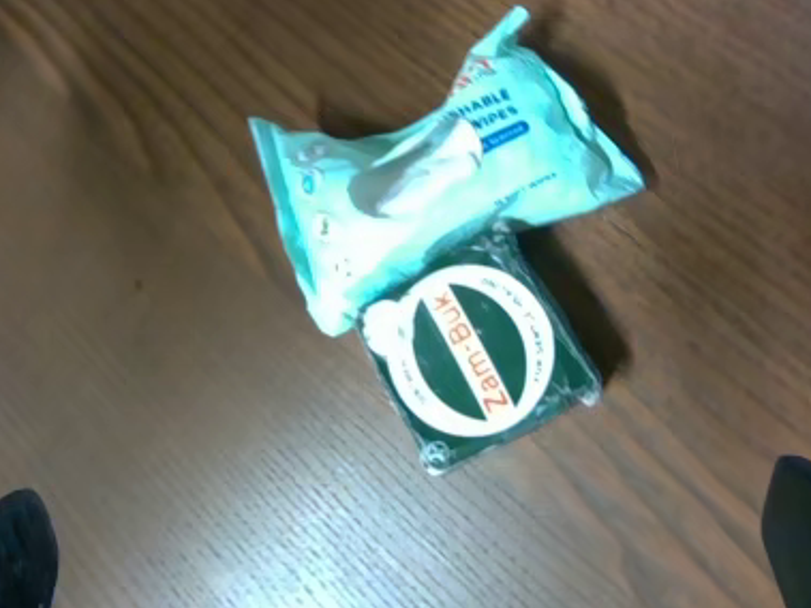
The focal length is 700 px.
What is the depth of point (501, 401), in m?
0.22
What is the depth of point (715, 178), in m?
0.23
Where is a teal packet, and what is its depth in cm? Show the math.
Position in the image: (510, 157)
Edge pixels: (281, 233), (574, 92)
Apparent span = √((574 − 281)² + (233 − 92)²) = 325 px
Physical span ≈ 11.1 cm
Distance = focal length × physical span ÷ apparent span = 700 × 11.1 ÷ 325 = 23.9 cm
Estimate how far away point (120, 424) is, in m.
0.29
